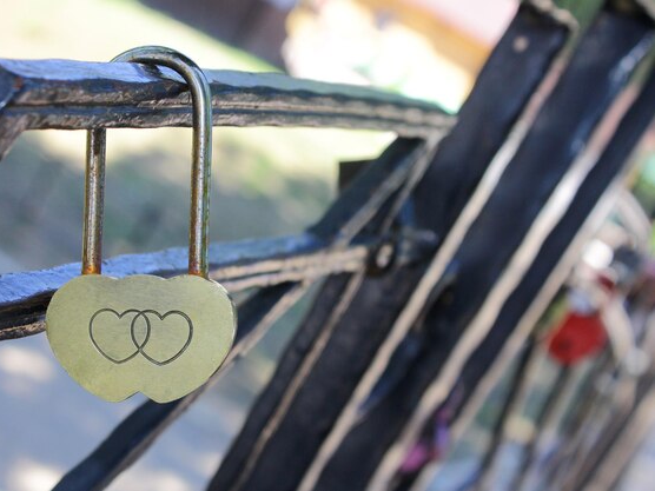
- Edge to edge, how wide is the golden metal lock?
(A) 0.6 centimeters (B) 4.7 centimeters (C) 1.2 centimeters (D) 2.4 centimeters
- (B) 4.7 centimeters
- Estimate how far from the lens the golden metal lock is.
(A) 30.0 centimeters (B) 18.1 centimeters (C) 49.6 centimeters (D) 10.9 centimeters
- (C) 49.6 centimeters
- Could you tell me whether the metal shackle loop would fit into a gap 2 centimeters wide?
(A) Yes (B) No
- (B) No
